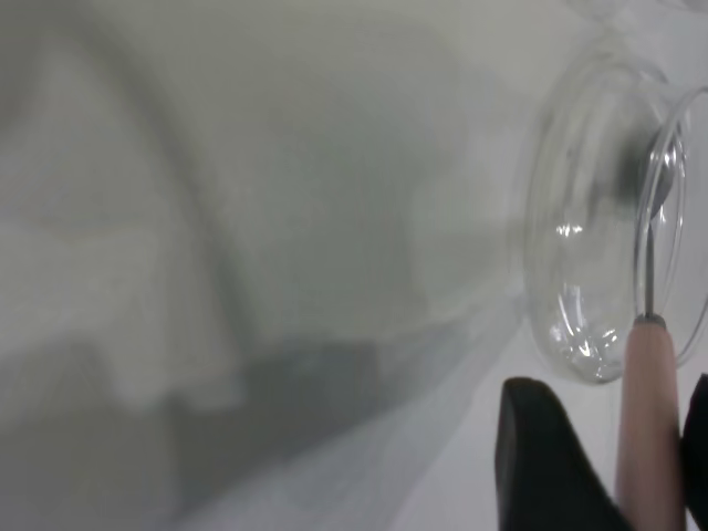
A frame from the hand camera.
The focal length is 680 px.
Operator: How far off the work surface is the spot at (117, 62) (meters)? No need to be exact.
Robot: Its height is 0.00 meters.
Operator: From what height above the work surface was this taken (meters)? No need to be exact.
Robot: It's 0.08 meters up.
